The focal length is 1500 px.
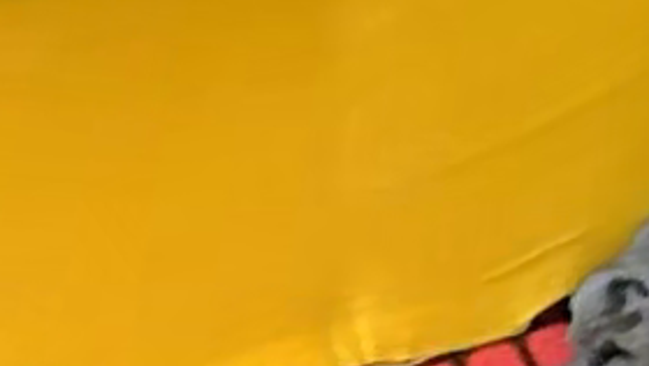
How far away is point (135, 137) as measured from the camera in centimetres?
47.6

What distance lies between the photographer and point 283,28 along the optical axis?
0.463 metres

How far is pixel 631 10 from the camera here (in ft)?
1.666

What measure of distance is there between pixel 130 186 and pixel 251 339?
96 mm

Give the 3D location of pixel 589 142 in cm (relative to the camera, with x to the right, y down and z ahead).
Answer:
(9.7, -1.5, 54.9)

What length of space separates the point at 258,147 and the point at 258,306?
76mm

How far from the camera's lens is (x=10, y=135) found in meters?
0.448

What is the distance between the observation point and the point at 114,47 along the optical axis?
43.7cm

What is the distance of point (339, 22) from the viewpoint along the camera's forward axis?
0.471 m

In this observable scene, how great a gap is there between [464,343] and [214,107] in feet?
0.556

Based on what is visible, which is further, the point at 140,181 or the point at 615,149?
the point at 615,149

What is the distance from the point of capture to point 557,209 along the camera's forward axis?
22.36 inches

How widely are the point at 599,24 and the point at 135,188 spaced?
166 mm

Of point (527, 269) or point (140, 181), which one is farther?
point (527, 269)

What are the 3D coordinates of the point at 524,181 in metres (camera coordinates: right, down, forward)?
(0.074, 0.000, 0.556)

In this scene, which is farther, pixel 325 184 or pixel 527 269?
pixel 527 269

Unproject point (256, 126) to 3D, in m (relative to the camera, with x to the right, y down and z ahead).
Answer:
(-0.023, -0.019, 0.496)

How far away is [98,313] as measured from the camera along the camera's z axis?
522 millimetres

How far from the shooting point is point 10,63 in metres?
0.421

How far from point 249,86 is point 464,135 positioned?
92 millimetres

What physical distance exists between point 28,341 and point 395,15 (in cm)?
17.0
